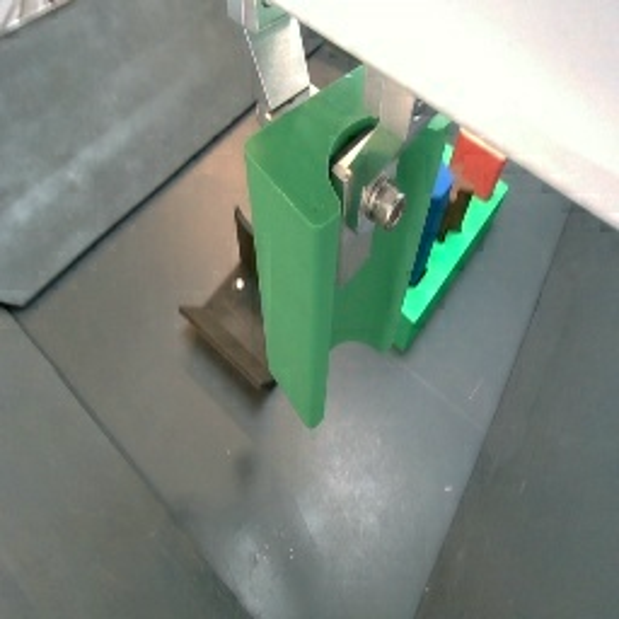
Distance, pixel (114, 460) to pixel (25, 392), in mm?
approximately 105 mm
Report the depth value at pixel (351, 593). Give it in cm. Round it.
approximately 34 cm
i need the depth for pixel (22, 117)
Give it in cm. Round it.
approximately 47 cm
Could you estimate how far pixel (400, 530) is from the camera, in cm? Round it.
approximately 36 cm
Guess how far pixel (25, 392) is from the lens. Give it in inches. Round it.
approximately 15 in
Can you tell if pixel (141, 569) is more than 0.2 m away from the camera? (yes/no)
yes
